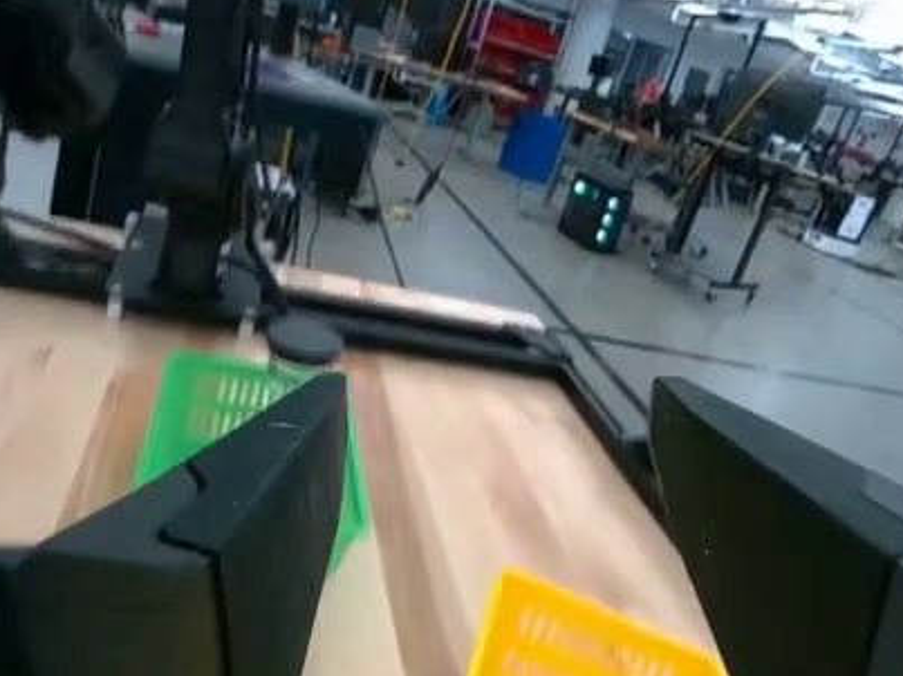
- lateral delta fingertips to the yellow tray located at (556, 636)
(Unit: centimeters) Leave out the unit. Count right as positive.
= 5.0
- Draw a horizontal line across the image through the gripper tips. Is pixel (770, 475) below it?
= yes
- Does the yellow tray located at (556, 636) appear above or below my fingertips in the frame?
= below
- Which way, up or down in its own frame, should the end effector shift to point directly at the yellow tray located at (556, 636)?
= down
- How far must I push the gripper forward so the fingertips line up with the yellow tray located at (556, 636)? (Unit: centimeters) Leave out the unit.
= 17.2
